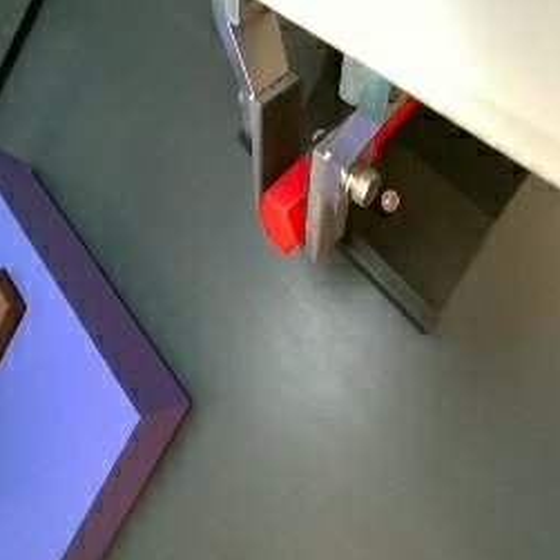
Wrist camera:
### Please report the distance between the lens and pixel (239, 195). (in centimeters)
23.7

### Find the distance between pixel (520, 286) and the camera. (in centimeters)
18.1

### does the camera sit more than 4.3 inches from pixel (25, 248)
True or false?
true

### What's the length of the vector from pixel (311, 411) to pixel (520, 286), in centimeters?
12.3

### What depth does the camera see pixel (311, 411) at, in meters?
0.209

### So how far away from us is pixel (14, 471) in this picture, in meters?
0.207

